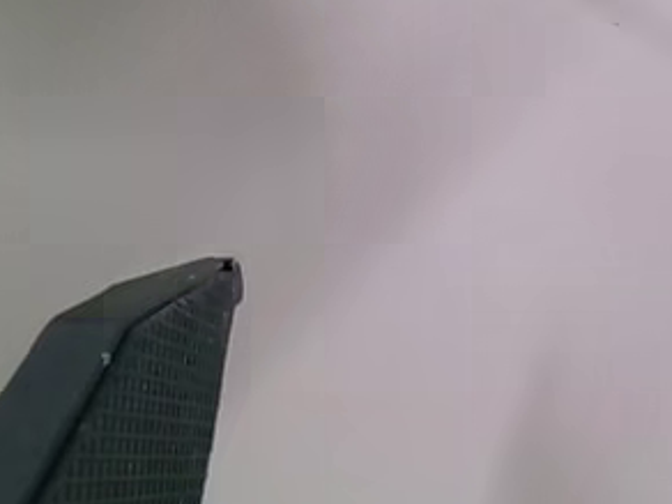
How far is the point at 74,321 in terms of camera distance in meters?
0.08

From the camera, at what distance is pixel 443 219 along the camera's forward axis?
0.20 meters

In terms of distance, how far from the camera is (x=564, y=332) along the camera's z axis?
18.3 cm

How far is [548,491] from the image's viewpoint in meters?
0.17

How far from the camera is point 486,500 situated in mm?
166

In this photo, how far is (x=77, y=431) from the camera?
67 mm

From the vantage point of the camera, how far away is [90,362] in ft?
0.24

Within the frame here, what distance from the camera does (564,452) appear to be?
171 millimetres
